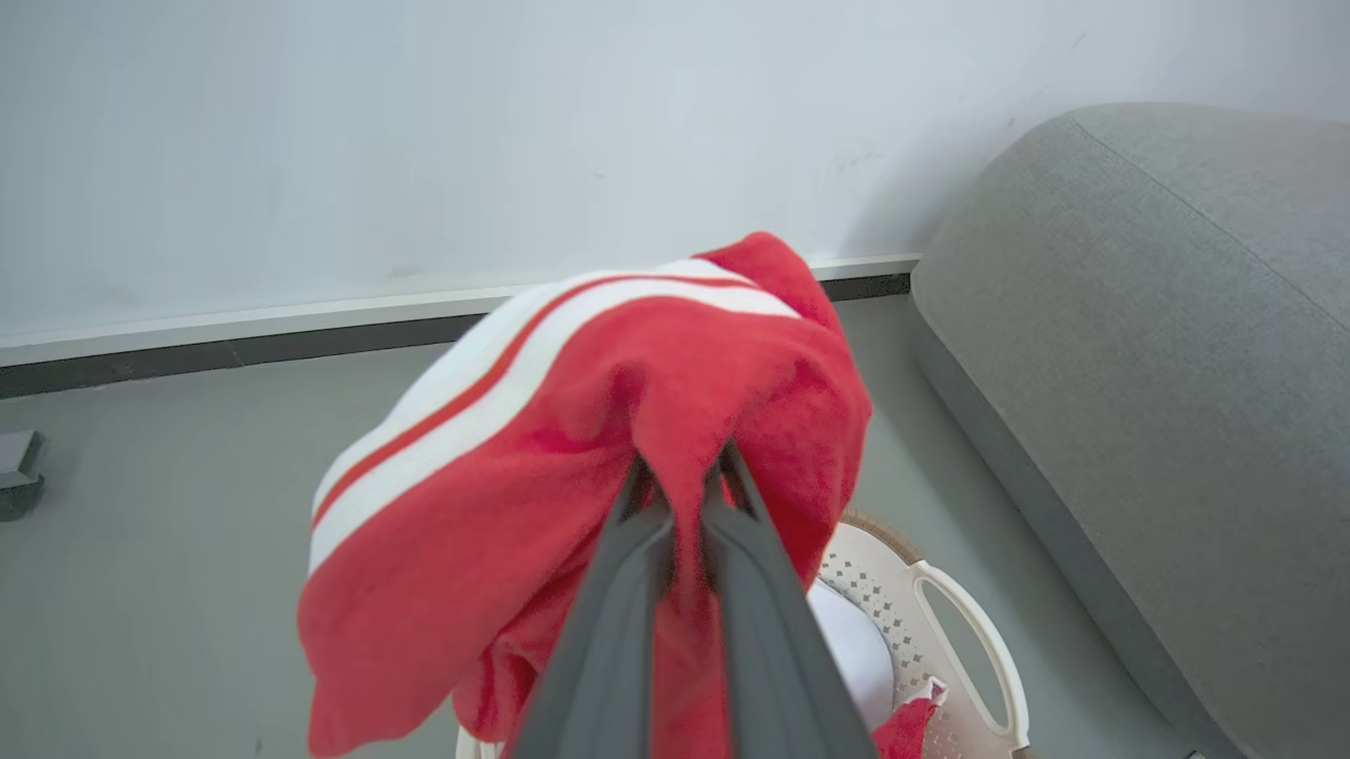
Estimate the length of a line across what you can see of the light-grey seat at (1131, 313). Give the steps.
True size: about 49.6 cm
Edge pixels: (1131, 104), (1131, 672)
Apparent size = 672 - 104 = 568 px
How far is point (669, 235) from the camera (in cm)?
57.6
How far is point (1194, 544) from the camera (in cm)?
35.5
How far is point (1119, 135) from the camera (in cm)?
40.7
